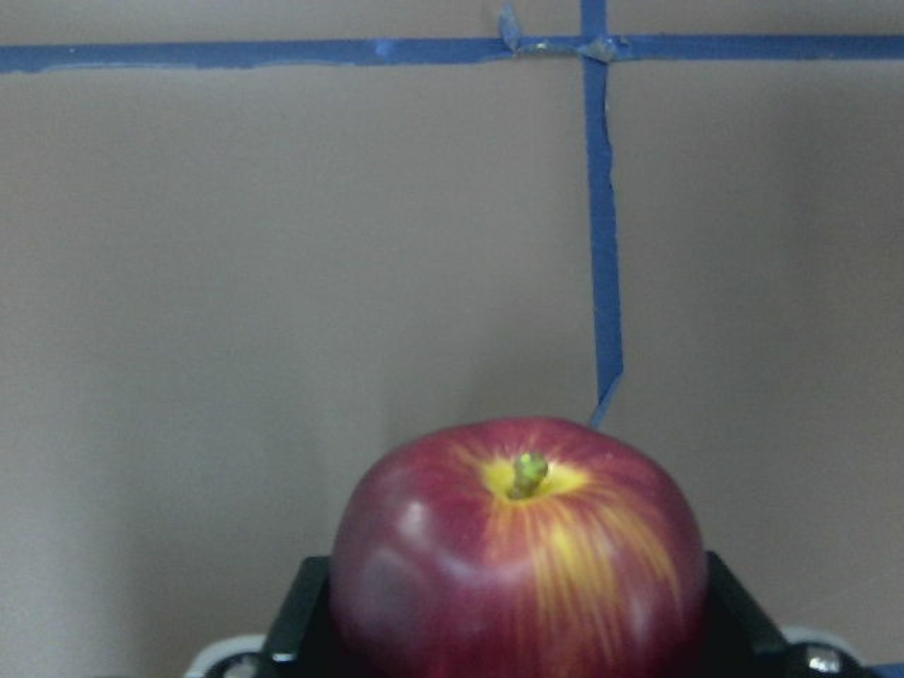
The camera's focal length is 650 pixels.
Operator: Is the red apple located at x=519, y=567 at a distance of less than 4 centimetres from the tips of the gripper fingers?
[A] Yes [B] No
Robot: A
